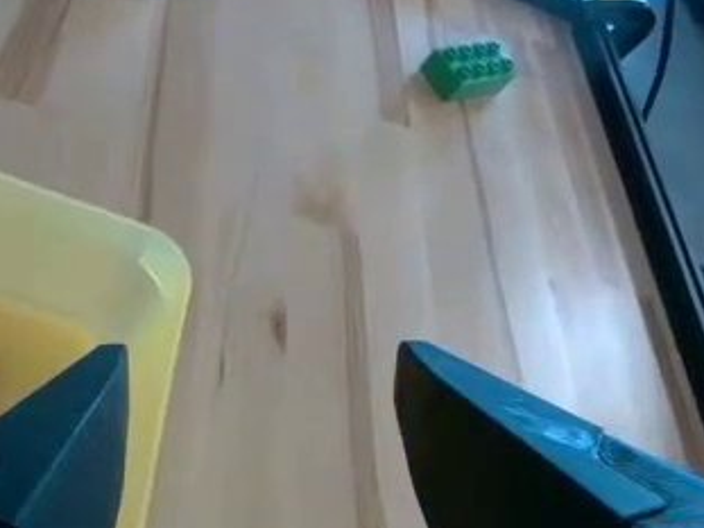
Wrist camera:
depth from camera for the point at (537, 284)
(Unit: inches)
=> 18.2 inches
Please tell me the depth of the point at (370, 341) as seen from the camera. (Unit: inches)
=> 14.6 inches
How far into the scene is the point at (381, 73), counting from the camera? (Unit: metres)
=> 0.494 metres
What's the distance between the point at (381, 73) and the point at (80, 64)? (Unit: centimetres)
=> 20.6 centimetres
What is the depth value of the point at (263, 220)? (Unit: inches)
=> 14.7 inches
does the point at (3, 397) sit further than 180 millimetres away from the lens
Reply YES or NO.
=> YES
